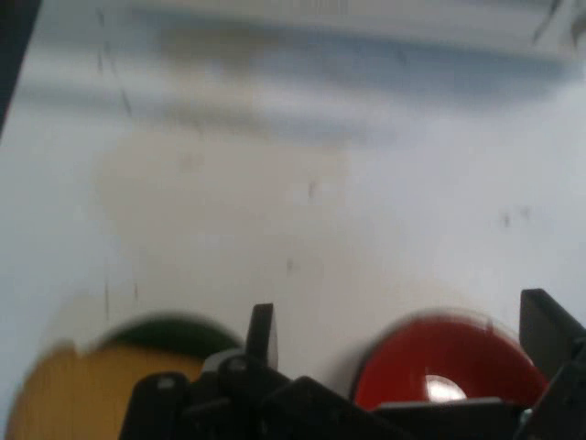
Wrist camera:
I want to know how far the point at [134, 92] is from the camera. 501 mm
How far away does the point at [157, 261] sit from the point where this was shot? 452 mm
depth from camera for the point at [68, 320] 432 mm
